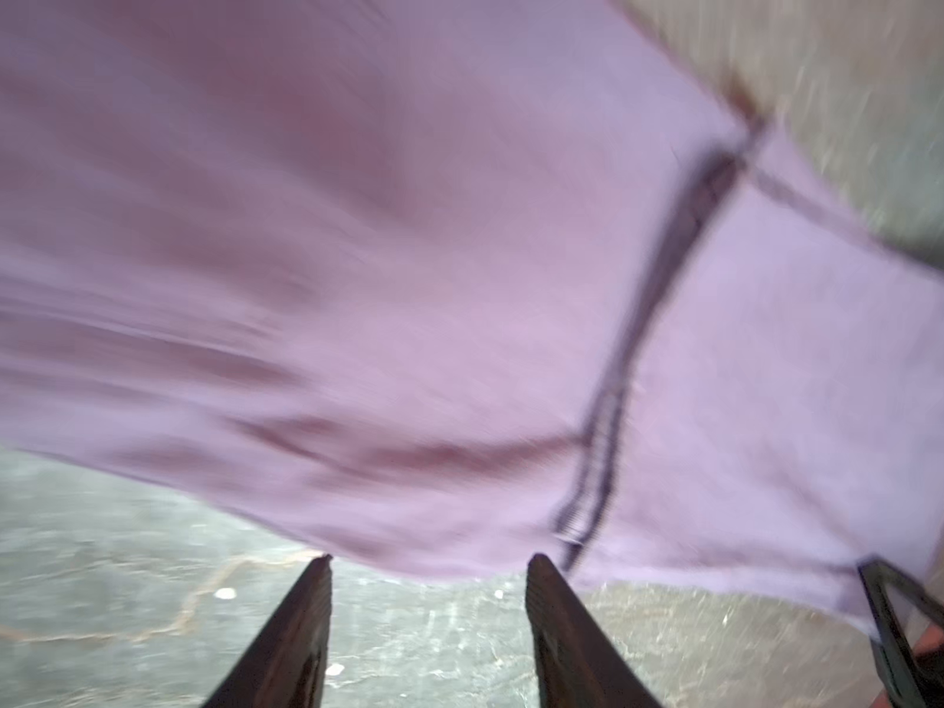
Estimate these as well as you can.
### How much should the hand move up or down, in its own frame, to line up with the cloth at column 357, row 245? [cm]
It's 5.1 cm up in the gripper's frame.

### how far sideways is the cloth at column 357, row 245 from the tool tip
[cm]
It comes to 2.7 cm to the left.

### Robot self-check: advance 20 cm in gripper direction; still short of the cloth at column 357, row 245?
no

